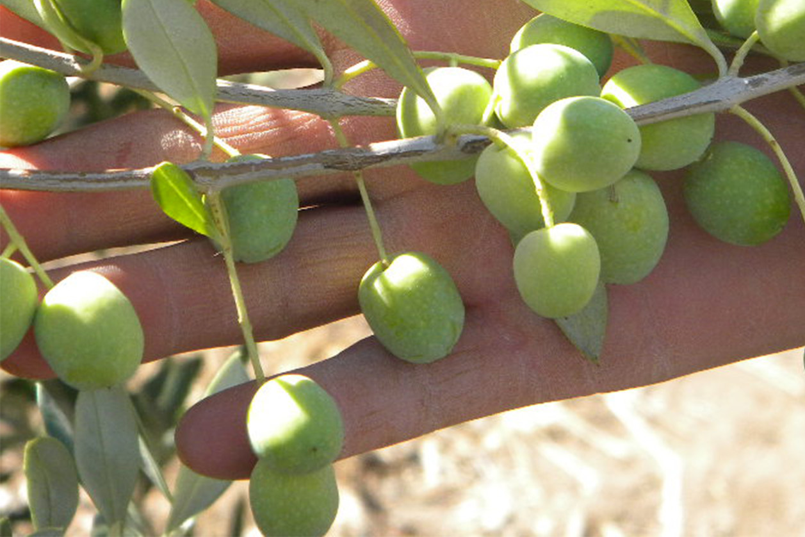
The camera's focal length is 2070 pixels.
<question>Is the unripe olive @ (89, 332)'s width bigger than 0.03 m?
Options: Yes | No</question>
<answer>No</answer>
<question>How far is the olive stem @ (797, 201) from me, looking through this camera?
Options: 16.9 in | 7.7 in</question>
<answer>16.9 in</answer>
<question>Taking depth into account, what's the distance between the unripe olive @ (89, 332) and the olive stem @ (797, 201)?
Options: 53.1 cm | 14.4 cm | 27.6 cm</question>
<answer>14.4 cm</answer>
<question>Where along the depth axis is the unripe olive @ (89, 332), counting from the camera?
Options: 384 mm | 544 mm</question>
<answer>384 mm</answer>
